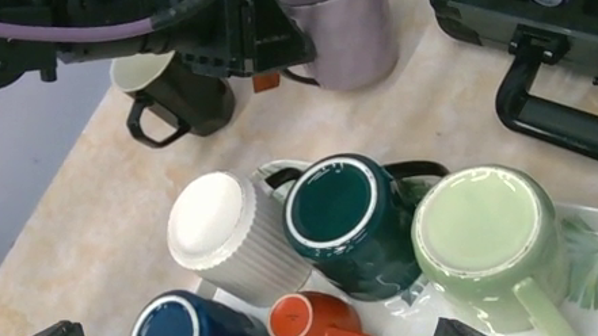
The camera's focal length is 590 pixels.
If this image were spun half a turn, would the gripper appear left of the light green mug at (487, 232)? no
Would the light green mug at (487, 232) mostly fit inside a crop of the image's right half? yes
